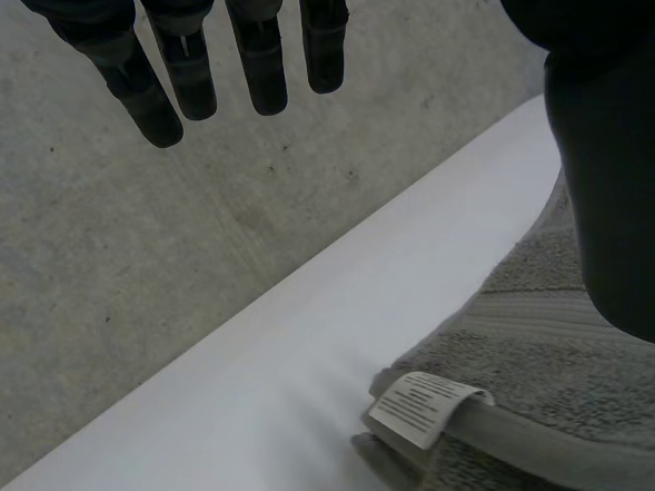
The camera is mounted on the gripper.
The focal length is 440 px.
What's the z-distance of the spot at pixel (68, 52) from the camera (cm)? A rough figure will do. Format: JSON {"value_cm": 56}
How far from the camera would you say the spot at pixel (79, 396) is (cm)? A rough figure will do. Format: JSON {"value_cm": 57}
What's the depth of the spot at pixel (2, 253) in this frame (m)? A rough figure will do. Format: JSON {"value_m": 0.54}
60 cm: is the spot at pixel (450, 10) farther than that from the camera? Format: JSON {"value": true}
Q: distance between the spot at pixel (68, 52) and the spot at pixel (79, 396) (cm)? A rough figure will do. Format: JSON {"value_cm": 44}
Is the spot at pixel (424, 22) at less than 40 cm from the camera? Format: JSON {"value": false}
